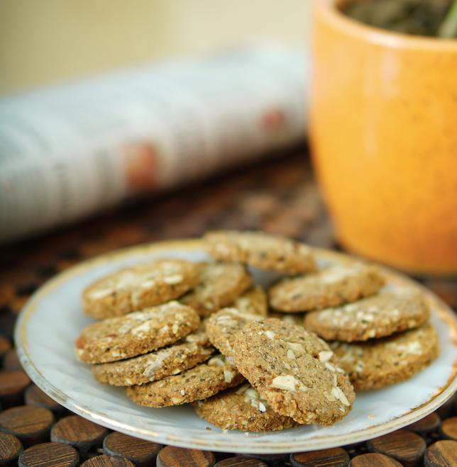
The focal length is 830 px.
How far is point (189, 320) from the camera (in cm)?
32.3
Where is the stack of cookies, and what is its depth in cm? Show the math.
Position in the image: (243, 336)
Endpoints: (84, 333), (433, 333)
Size in pixels = 433 − 84 = 349 px
Physical size ≈ 13.6 cm
Depth = focal length × physical size / size in pixels = 830 × 13.6 / 349 = 32.3 cm
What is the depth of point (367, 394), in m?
0.330
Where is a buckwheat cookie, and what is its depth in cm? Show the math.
Position in the image: (371, 315)
Endpoints: (307, 328), (428, 305)
Size in pixels = √((428 − 307)² + (328 − 305)²) = 123 px
Physical size ≈ 5.0 cm
Depth = focal length × physical size / size in pixels = 830 × 5.0 / 123 = 33.7 cm
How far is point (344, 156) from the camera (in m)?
0.435
